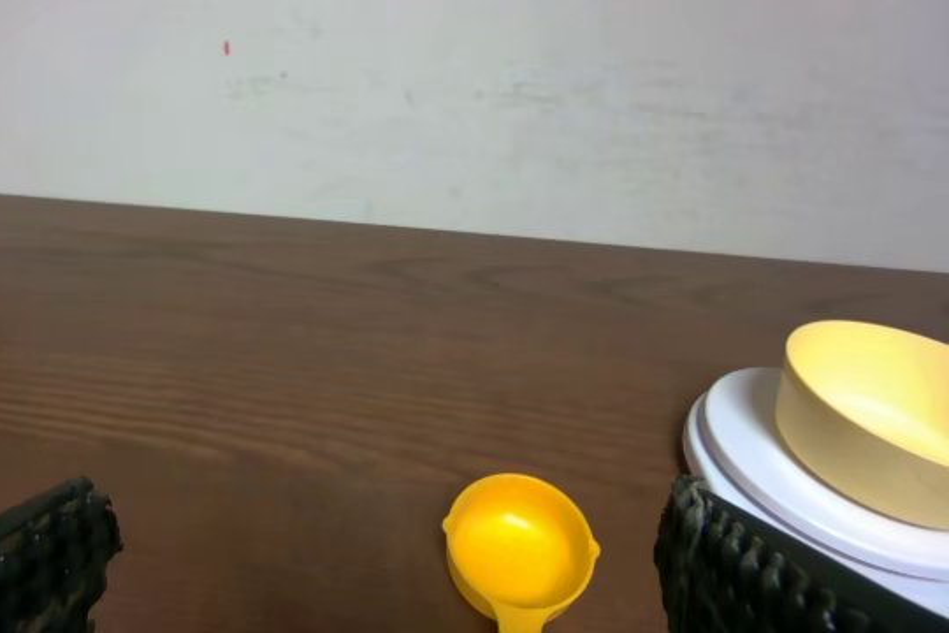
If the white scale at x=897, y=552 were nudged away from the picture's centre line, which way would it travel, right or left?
right
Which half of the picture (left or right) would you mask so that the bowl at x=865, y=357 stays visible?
left
